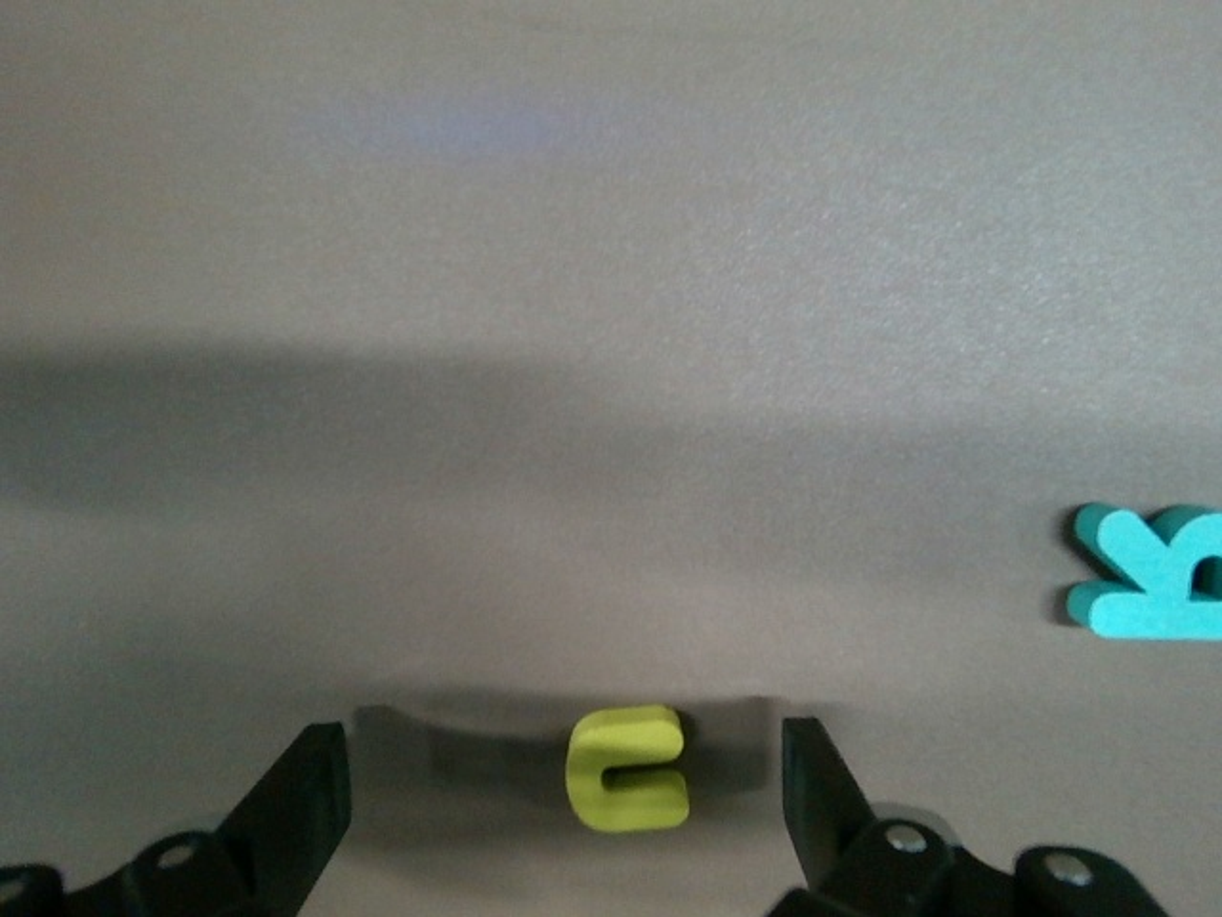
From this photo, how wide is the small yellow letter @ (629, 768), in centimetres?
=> Somewhere near 2.4 centimetres.
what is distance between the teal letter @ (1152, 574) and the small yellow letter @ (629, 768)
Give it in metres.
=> Around 0.110 metres, point to point.
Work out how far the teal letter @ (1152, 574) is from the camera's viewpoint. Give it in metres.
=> That's 0.141 metres.
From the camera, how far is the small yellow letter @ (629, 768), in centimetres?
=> It's about 15.4 centimetres away.
